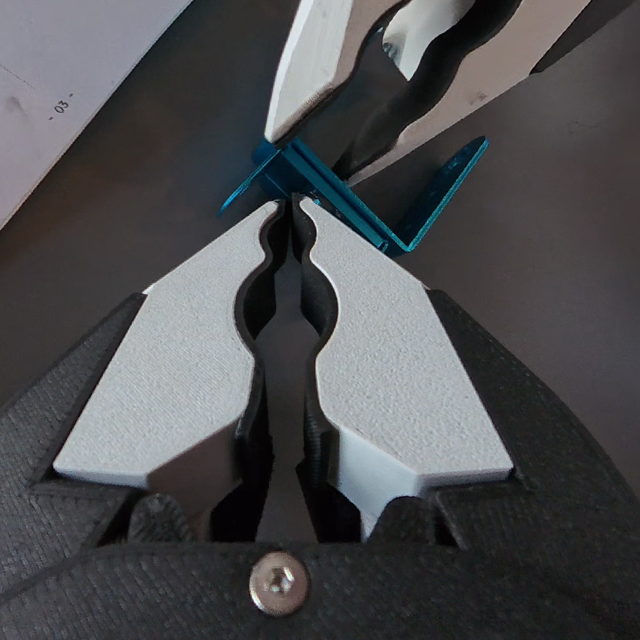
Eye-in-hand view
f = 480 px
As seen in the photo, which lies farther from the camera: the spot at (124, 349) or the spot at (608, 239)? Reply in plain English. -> I'd go with the spot at (608, 239).
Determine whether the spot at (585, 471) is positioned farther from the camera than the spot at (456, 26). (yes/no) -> no
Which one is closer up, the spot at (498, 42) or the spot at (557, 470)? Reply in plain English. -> The spot at (557, 470) is the nearer one.
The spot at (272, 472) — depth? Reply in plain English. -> Its depth is about 5.7 inches.
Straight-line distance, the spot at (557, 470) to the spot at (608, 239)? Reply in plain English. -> roughly 7.2 inches
